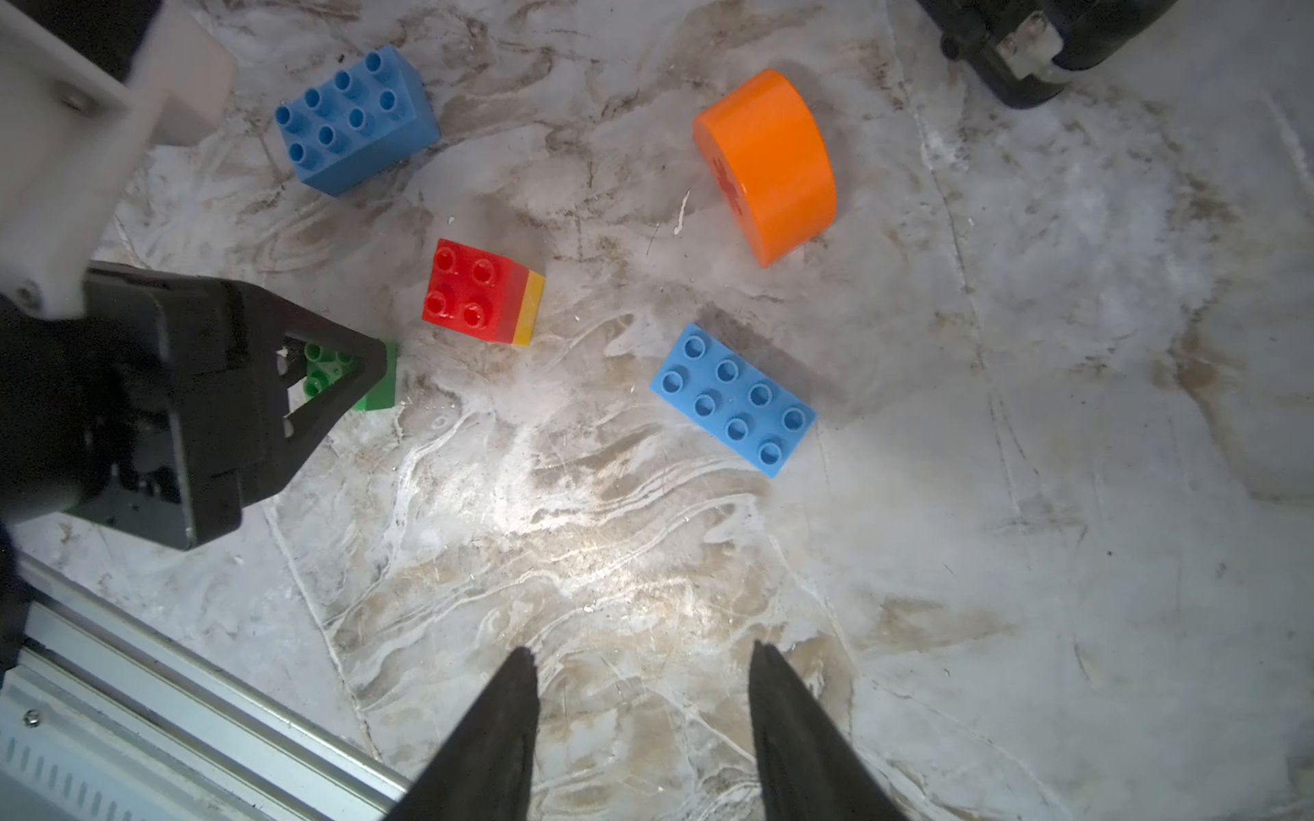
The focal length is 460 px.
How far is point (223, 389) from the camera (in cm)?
12.8
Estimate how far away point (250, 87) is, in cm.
23.0
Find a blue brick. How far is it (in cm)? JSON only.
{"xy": [759, 420], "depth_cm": 19.1}
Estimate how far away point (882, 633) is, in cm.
20.9
